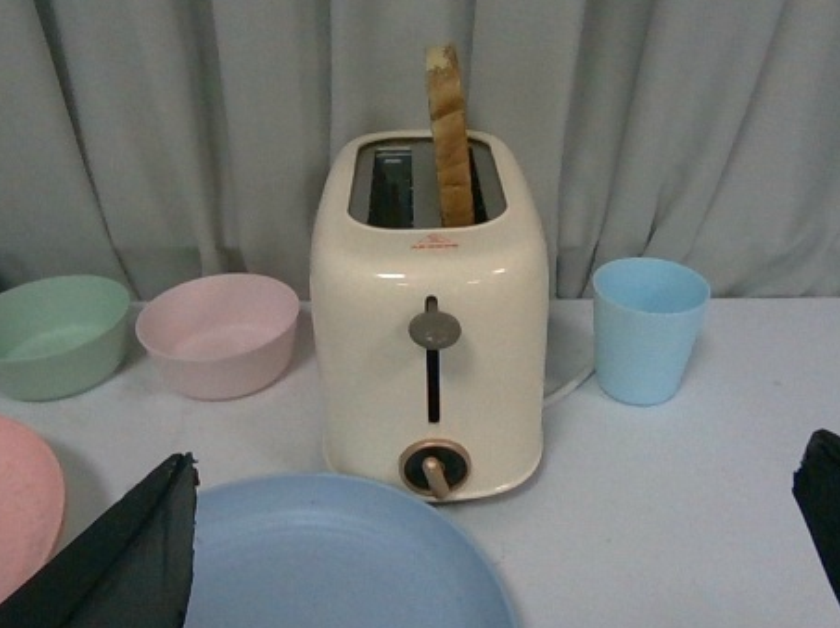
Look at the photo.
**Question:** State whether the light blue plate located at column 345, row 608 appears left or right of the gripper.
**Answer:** left

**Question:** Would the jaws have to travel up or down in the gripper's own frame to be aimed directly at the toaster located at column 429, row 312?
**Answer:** down

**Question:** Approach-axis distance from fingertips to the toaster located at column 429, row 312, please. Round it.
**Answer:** 23 cm

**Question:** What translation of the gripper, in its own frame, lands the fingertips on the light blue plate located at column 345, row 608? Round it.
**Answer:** 4 cm to the left, then 26 cm down, then 17 cm forward

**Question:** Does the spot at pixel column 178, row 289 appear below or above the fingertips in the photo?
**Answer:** above

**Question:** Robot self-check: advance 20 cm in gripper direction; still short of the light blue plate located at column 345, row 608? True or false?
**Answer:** false

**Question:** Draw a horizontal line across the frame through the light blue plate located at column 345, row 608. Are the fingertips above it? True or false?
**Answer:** true

